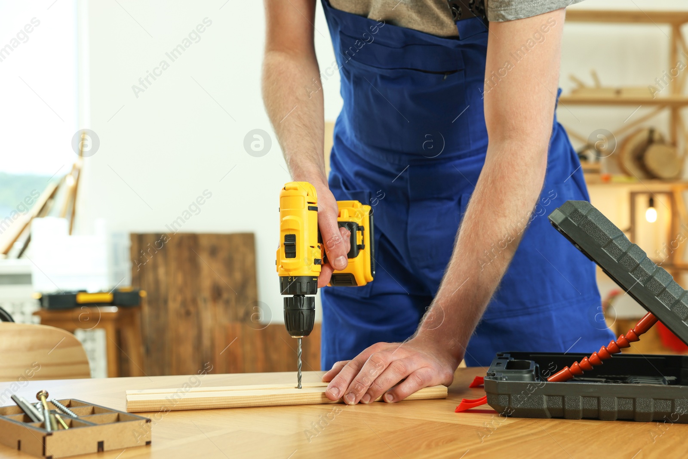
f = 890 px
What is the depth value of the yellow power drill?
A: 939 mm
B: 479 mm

A

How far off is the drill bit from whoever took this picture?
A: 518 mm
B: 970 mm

B

